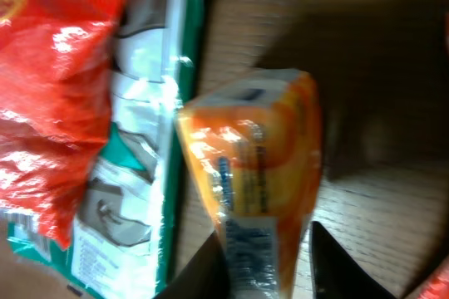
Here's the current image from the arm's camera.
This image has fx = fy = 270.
- How far off is the small glossy orange packet near (250, 124) from the fingertips in each gripper direction, in mm? A rough figure will do. Use signs: + is right and up and forward.
= (-3, 50, -14)
- How far should I advance the hand so its fingertips are level with the red snack bag near (56, 31), in mm? A rough figure will do.
= 6
- Measure the sideways offset of the red snack bag near (56, 31) from the jaws. [mm] A rough figure will do. Count right as positive.
= -56
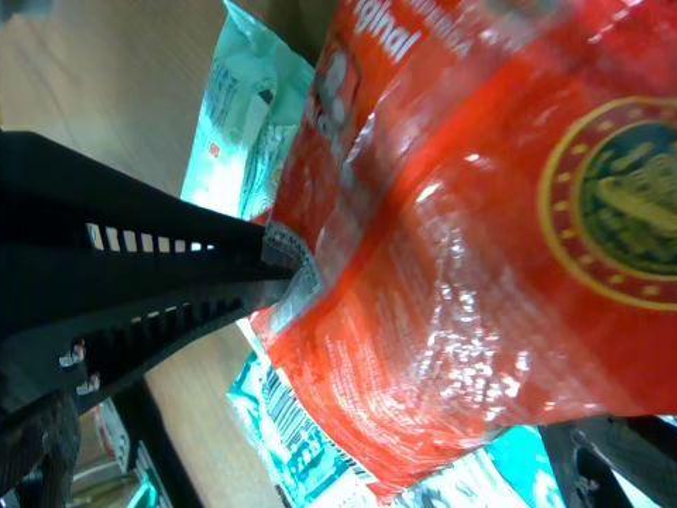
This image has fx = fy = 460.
- How far should I advance the hand so its fingertips are level with the barcode near (294, 424), in mm? A rough figure will do.
= 75
